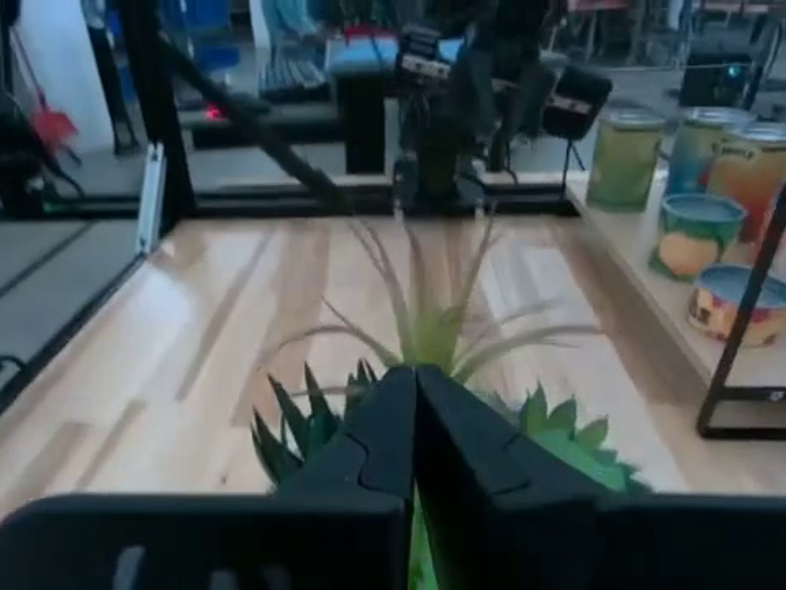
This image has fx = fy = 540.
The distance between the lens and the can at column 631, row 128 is 564 millimeters.
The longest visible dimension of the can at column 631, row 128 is 108 millimeters.
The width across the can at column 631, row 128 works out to 66 millimeters.
